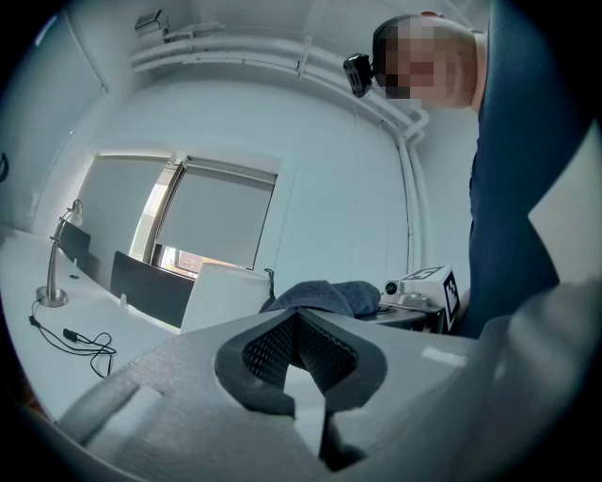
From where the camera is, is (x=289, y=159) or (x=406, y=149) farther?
(x=406, y=149)

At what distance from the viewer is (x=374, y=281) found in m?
0.837

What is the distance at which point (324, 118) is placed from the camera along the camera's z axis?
3.293ft

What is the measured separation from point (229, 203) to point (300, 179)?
490mm

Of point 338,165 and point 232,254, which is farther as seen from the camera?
point 338,165

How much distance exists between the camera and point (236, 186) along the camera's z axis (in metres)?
0.907

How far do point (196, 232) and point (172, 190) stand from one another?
1.352 ft

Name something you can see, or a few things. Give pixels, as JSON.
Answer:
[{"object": "shade", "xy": [224, 297]}, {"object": "cloth", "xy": [325, 295]}]

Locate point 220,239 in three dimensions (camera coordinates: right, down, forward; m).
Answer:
(-0.501, -0.001, 0.829)

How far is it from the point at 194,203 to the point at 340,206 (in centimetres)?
98.0

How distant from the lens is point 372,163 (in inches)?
40.78

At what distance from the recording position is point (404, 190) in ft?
3.611

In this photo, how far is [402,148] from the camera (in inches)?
46.47

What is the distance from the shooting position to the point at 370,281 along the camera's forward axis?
0.828 metres

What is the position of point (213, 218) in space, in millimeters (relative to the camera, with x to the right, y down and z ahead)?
(-567, -137, 839)

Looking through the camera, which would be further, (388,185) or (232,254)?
(388,185)

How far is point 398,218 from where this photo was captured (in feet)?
3.280

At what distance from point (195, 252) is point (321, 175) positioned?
3.107 feet
